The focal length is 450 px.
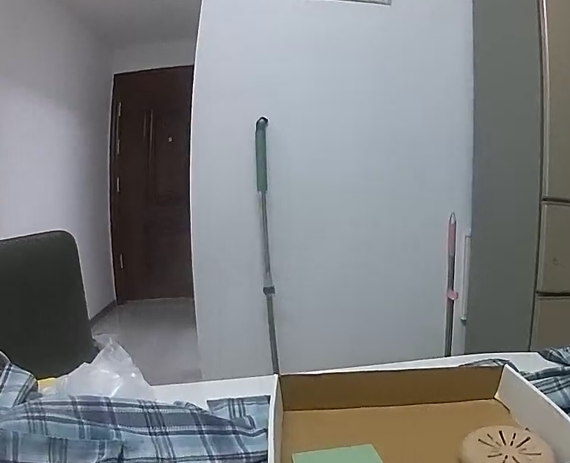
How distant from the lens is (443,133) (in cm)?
148.0

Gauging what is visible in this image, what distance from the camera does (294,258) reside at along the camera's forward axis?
149.3 cm

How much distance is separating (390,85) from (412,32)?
8.87 inches

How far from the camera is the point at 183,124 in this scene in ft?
13.100

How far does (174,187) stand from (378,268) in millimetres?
2903

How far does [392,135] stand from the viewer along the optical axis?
1.477 meters

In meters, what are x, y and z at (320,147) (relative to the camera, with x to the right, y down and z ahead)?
(0.107, -0.277, 1.476)

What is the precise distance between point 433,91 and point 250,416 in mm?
1362

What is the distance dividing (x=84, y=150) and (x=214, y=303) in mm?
2621

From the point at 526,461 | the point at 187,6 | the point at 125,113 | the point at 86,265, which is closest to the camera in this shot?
the point at 526,461

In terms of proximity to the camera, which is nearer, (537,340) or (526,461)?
(526,461)

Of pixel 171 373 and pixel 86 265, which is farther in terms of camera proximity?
pixel 86 265

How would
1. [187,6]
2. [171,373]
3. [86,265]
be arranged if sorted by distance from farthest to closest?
[86,265]
[187,6]
[171,373]

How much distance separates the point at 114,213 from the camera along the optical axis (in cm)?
405.5

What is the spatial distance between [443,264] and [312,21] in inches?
38.33

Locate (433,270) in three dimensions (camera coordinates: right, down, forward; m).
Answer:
(0.515, 0.129, 1.512)

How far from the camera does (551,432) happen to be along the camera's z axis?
30.6 cm

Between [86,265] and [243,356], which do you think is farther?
[86,265]

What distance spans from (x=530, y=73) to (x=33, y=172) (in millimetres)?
2733

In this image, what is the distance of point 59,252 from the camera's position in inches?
38.90

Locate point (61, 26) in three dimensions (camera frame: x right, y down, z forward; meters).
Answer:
(-1.675, -1.560, 2.758)

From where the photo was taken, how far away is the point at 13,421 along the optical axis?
0.272 m

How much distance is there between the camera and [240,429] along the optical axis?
37.2 cm
